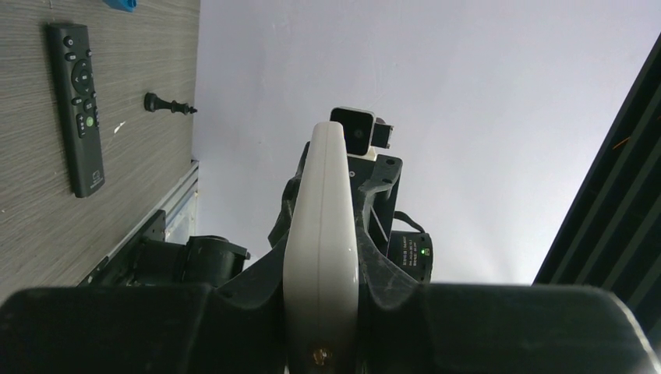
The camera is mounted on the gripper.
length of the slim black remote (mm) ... 151
